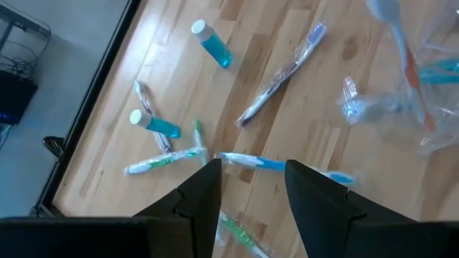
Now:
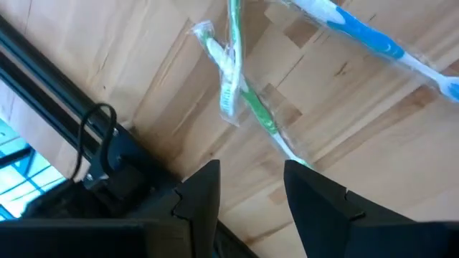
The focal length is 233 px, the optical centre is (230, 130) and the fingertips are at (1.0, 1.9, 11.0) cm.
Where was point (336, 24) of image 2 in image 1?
[260, 165]
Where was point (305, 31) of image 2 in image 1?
[248, 174]
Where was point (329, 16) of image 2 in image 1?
[256, 162]
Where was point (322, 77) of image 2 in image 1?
[268, 196]
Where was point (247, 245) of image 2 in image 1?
out of view
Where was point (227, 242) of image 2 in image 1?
out of view
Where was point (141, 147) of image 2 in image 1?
out of view
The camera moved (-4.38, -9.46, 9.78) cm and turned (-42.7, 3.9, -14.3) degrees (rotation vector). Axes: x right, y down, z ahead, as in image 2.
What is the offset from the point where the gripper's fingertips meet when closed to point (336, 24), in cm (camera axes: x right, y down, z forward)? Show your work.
Same point in image 1: (260, 165)
Lens distortion: small
Without the rotation = (260, 165) rotated by (42.7, -3.9, 14.3) degrees = (261, -19)
Shift in x = 261 - 336 = -75 px
Pixels from centre = 261 - 230 = 31 px
Depth = (focal length × move right - pixels from centre × move ahead) / shift = (233 × (-4.38) - 31 × 9.78) / (-75) = (-1020.54 - 303.18) / (-75) = -1323.72 / (-75) = 17.6 cm
Right of the camera = (x - centre x) × depth / focal length = (336 - 230) × 17.6 / 233 = 8.0 cm
Down from the camera = (y - centre y) × depth / focal length = (24 - 130) × 17.6 / 233 = -8.0 cm
From the fingertips = (right, down, depth) - fingertips = (8.0, -8.0, 17.6) - (1.0, 1.9, 11.0) = (7.0, -9.9, 6.6) cm
Is that point where the fingertips would close? no
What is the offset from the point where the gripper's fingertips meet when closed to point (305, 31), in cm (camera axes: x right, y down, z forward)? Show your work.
Same point in image 1: (248, 174)
Lens distortion: small
Without the rotation = (248, 174) rotated by (42.7, -3.9, 14.3) degrees = (245, -12)
Shift in x = 245 - 305 = -60 px
Pixels from centre = 245 - 230 = 15 px
Depth = (focal length × move right - pixels from centre × move ahead) / shift = (233 × (-4.38) - 15 × 9.78) / (-60) = (-1020.54 - 146.7) / (-60) = -1167.24 / (-60) = 19.5 cm
Right of the camera = (x - centre x) × depth / focal length = (305 - 230) × 19.5 / 233 = 6.3 cm
Down from the camera = (y - centre y) × depth / focal length = (31 - 130) × 19.5 / 233 = -8.3 cm
From the fingertips = (right, down, depth) - fingertips = (6.3, -8.3, 19.5) - (1.0, 1.9, 11.0) = (5.3, -10.2, 8.5) cm
Is that point where the fingertips would close? no
